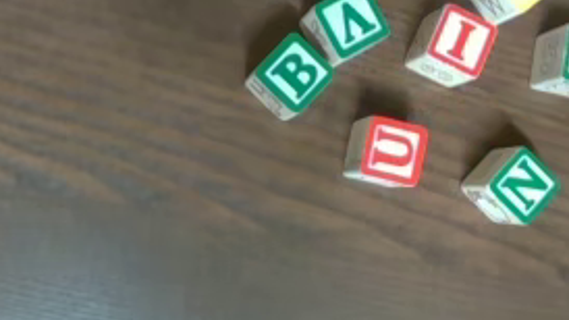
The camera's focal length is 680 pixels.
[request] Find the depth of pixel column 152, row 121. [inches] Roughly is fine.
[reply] I'd say 14 in.
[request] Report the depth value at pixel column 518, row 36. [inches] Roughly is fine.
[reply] It's about 16 in away.
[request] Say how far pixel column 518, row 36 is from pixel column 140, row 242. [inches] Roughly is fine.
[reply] Roughly 9 in in a straight line.
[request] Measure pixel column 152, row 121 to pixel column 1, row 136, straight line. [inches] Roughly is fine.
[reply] Roughly 3 in in a straight line.
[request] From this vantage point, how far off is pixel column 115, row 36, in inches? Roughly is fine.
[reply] 14 in.
